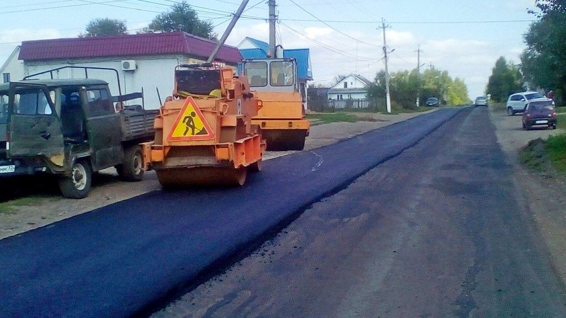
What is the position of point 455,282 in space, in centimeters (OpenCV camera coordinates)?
(168, 120, 723)

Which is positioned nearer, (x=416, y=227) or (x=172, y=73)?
(x=416, y=227)

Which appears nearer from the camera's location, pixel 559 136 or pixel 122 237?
pixel 122 237

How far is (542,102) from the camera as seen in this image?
33908mm

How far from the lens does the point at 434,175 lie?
16.1 metres

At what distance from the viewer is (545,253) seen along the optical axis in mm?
8452

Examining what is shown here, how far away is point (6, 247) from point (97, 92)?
6280mm

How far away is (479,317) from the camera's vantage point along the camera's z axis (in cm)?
615

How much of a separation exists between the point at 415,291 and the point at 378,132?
95.5 feet

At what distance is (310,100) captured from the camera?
69006 mm

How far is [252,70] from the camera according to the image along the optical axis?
24.9 metres

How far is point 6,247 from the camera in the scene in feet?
29.9

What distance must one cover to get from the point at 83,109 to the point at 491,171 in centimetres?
909

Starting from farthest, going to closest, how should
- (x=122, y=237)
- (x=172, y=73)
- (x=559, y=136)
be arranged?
(x=172, y=73), (x=559, y=136), (x=122, y=237)

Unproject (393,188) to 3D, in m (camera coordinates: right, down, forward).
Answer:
(2.10, 0.55, 14.00)

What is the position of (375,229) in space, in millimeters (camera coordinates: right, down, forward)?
(1239, 948, 9914)

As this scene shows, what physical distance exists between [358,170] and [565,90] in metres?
57.2

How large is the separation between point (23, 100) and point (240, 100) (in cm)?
464

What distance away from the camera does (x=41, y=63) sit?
4308 centimetres

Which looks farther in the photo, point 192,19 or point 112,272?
point 192,19

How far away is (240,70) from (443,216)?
15.2m

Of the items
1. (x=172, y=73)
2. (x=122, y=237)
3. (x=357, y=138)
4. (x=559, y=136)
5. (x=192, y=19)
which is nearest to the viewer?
(x=122, y=237)

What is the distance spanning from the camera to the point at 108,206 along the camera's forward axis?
12.3m
